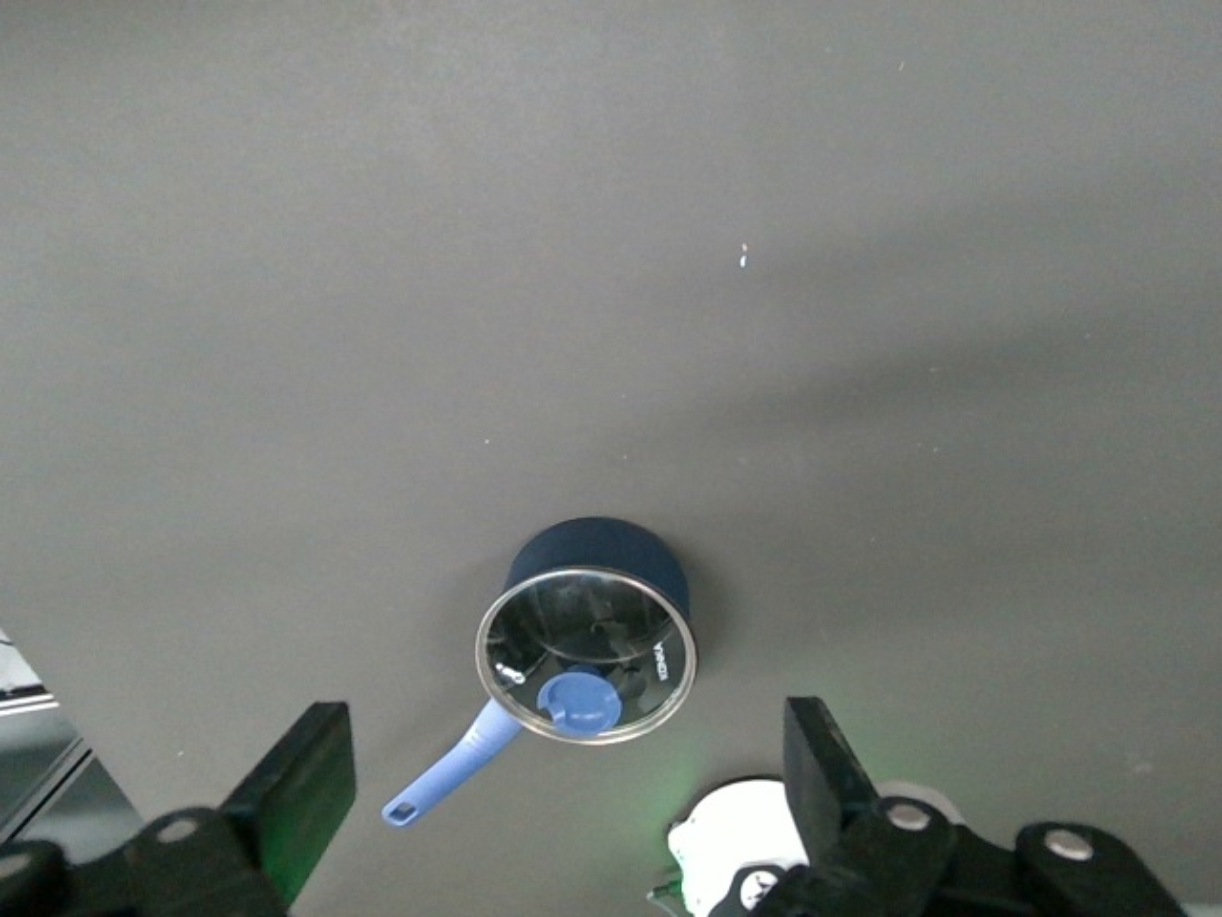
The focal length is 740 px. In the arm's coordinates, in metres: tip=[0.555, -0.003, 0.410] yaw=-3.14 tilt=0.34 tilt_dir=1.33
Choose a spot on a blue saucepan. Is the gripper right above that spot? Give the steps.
Blue saucepan: at (583, 650)
Spot straight below the gripper: (649, 323)
Gap right in the picture: about -0.050 m
Gap up in the picture: about -0.248 m
Picture right, in the arm's axes = (cos(yaw), sin(yaw)) = (cos(-3.14), sin(-3.14)) = (-1.000, -0.002)
Picture up, in the arm's axes = (-sin(yaw), cos(yaw)) = (0.002, -1.000)
Move = gap right * picture right + gap up * picture up = -0.050 * (-1.000, -0.002) + (-0.248) * (0.002, -1.000) = (0.050, 0.248) m
Target = tip + move = (0.555, -0.003) + (0.050, 0.248) = (0.605, 0.245) m
Length of the move = sqrt(0.050^2 + 0.248^2) = 0.253 m
Lined up (within 0.02 m)? 0.253 >= 0.02, so no
